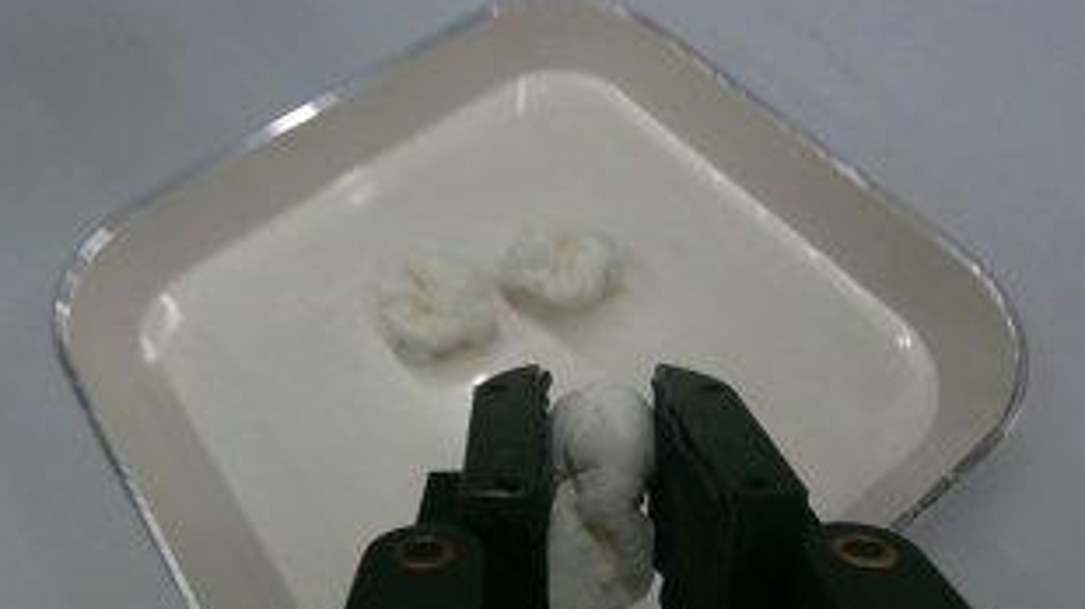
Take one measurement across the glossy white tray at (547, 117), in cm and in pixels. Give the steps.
Actual size ≈ 16.5 cm
Edge pixels: (85, 401), (911, 217)
Size in pixels = √((911 - 85)² + (401 - 217)²) = 846 px
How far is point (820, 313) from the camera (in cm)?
15.8
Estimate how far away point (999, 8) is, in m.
0.202
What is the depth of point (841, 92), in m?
0.192
